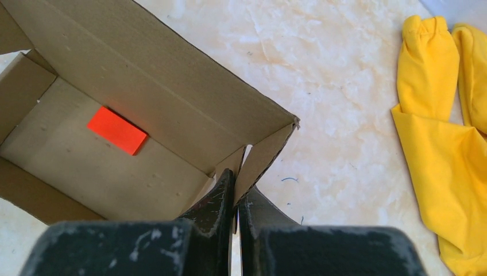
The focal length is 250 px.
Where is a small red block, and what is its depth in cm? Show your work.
Position in the image: (107, 123)
Edges: (94, 116), (141, 146)
Size in pixels = √((141 − 94)² + (146 − 116)²) = 56 px
Real size ≈ 5.1 cm
Distance from the camera = focal length × real size / size in pixels = 250 × 5.1 / 56 = 22.8 cm
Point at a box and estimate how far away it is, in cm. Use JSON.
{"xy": [107, 58], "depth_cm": 15.1}
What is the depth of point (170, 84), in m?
0.139
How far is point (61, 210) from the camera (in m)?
0.209
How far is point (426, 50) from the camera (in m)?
0.328
